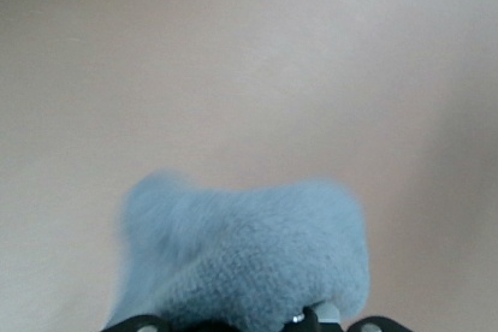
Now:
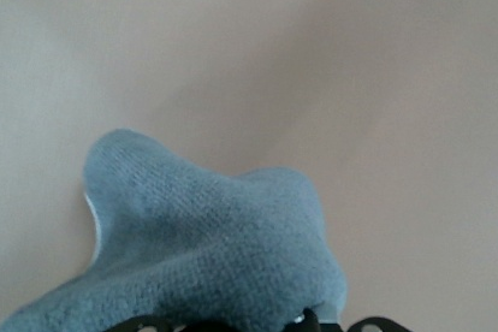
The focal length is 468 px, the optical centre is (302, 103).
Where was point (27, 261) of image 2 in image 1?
out of view
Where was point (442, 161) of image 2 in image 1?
out of view
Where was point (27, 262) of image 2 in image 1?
out of view
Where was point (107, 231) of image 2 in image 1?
moved
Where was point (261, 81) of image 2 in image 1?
out of view
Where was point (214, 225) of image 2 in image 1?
moved
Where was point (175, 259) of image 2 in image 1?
moved
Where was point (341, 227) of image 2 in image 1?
out of view
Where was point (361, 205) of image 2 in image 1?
out of view
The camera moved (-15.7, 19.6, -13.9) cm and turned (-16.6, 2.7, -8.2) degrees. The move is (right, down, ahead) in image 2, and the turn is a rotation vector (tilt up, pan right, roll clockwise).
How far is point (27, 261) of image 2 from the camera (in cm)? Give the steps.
In image 1: out of view, so can't triangulate
Depth ≈ 30.7 cm
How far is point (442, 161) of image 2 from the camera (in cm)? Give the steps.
In image 1: out of view, so can't triangulate
Depth ≈ 51.6 cm
